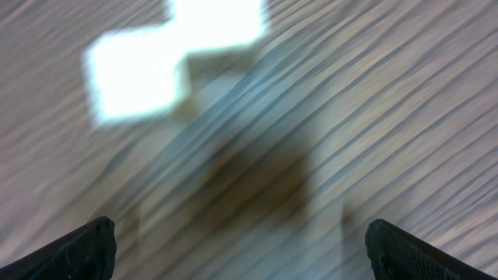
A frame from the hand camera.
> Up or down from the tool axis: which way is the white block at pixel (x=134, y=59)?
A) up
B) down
A
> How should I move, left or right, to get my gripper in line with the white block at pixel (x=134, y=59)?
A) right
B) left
B
